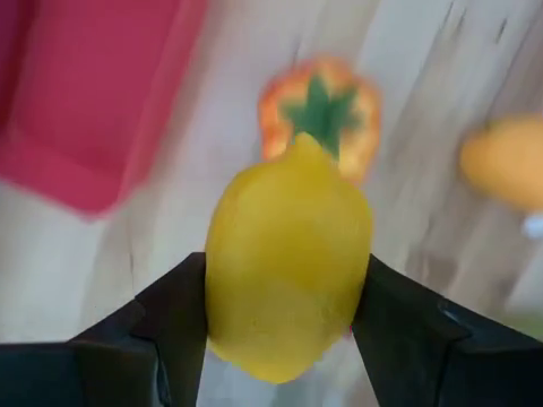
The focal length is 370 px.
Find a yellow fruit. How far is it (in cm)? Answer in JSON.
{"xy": [290, 232], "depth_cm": 8.6}
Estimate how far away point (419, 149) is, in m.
0.257
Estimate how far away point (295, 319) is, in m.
0.092
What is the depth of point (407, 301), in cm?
7.3
